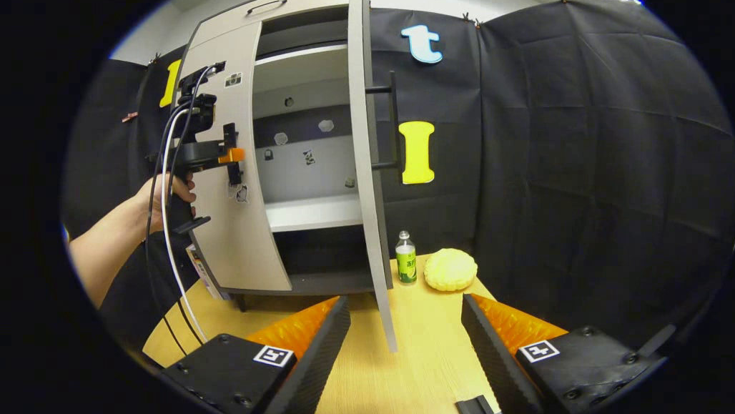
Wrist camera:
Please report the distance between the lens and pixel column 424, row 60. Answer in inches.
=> 31.3 inches
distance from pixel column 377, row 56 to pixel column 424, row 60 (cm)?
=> 21.5 centimetres
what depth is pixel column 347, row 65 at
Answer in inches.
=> 20.4 inches
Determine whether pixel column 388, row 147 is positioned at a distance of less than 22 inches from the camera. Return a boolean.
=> false
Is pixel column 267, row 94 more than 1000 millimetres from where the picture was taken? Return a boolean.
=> false
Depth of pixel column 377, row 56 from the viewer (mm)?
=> 756 millimetres
